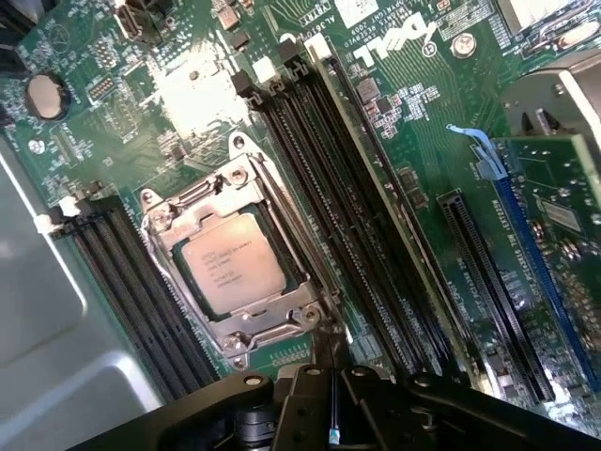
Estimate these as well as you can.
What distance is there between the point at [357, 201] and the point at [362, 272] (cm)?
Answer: 3.1 cm.
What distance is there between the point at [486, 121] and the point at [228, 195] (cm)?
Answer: 10.6 cm.
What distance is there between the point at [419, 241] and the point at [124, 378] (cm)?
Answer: 17.8 cm.
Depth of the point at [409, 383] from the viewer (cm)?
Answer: 9.9 cm.
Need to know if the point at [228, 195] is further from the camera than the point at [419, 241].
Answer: Yes.
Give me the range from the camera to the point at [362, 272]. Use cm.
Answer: 15.8 cm.
